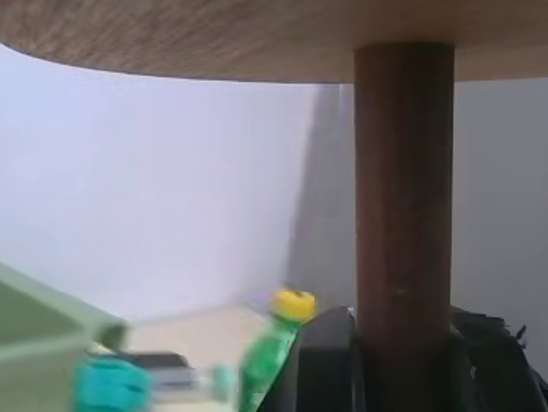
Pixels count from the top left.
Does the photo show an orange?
No.
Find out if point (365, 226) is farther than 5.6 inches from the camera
No.
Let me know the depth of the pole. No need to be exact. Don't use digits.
Three inches.
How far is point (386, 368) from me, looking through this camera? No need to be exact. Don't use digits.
Three inches.
